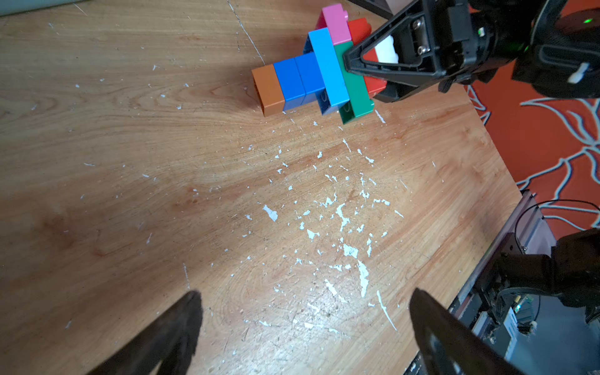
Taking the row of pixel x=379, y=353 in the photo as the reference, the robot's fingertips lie above it.
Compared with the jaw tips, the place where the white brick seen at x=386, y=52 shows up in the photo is higher.
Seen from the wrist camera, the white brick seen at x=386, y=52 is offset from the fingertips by 84 millimeters to the right.
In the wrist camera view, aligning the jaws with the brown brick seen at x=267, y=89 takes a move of 33 millimeters to the left and 71 millimeters up.
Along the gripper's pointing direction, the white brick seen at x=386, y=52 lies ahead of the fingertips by 184 millimeters.
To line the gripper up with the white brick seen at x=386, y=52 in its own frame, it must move 101 millimeters up.
